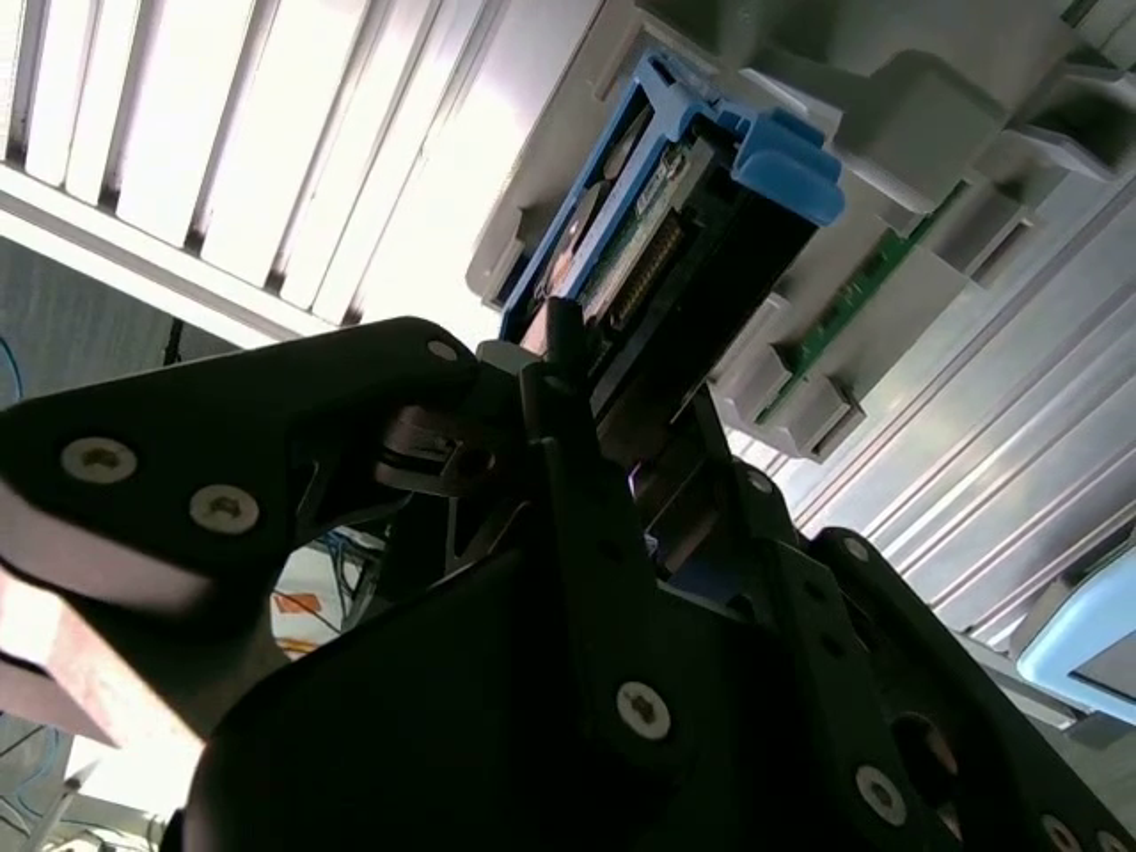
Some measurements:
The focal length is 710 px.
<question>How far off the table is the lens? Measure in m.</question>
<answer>It's 0.323 m up.</answer>
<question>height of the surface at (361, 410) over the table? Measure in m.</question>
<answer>Its height is 0.241 m.</answer>
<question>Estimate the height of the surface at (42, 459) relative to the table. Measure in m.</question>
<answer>Its height is 0.270 m.</answer>
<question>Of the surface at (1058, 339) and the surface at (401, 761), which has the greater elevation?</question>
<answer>The surface at (401, 761) is higher.</answer>
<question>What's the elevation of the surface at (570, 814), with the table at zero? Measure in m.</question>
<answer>It's 0.289 m up.</answer>
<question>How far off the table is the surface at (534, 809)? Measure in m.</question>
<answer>It's 0.289 m up.</answer>
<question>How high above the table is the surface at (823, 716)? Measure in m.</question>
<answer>It's 0.276 m up.</answer>
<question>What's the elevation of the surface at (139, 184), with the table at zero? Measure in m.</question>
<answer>It's 0.000 m up.</answer>
